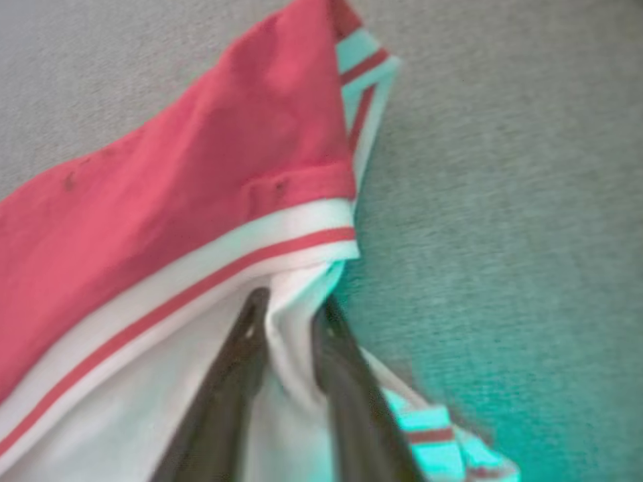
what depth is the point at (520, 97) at Seen from the camera, the point at (520, 97) lies at a depth of 10.4cm.
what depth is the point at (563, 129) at Seen from the camera, the point at (563, 129) lies at a depth of 9.9cm.
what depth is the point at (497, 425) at Seen from the camera, the point at (497, 425) lies at a depth of 8.2cm.
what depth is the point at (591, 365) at Seen from the camera, the point at (591, 365) lies at a depth of 8.2cm.
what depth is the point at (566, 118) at Seen from the camera, the point at (566, 118) lies at a depth of 9.9cm.
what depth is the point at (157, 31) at Seen from the camera, the point at (157, 31) lies at a depth of 15.1cm.
